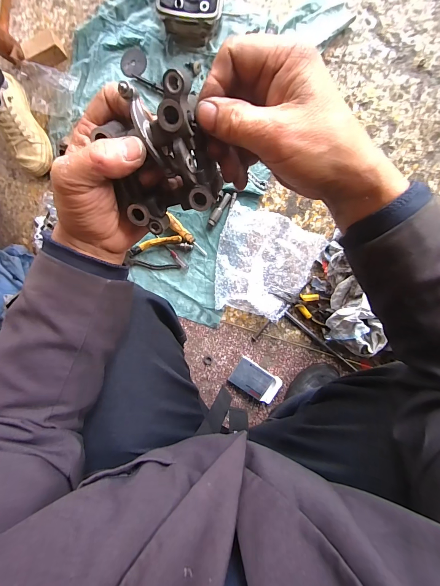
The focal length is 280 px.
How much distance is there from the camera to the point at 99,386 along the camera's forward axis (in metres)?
0.292

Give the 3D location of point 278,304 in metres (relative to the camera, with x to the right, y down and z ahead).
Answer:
(0.130, 0.027, 0.624)

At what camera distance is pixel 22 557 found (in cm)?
15.1

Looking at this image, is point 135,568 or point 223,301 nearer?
point 135,568

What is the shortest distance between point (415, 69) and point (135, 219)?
721mm

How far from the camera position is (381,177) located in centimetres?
17.9

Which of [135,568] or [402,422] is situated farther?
[402,422]

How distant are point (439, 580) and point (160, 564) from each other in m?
0.155

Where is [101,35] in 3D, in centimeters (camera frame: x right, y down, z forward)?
(-28.1, -60.8, 65.9)

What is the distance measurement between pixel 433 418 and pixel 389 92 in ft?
2.195

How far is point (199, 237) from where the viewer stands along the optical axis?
666 mm

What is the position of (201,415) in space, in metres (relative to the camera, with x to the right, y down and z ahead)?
(-0.027, 0.182, 0.415)

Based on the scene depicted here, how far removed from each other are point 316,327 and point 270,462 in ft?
1.377

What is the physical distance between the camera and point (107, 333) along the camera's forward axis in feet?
0.887

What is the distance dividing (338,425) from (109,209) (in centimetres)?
32.1

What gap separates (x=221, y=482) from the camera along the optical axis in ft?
0.743

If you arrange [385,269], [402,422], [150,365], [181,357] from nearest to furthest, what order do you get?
1. [385,269]
2. [402,422]
3. [150,365]
4. [181,357]

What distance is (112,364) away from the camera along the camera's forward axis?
0.314m

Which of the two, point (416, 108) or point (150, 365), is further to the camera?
point (416, 108)

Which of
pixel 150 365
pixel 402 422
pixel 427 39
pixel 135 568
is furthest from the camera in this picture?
pixel 427 39

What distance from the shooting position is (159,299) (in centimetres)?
35.7

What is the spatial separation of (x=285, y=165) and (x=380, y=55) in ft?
2.174

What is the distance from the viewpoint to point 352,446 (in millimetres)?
292
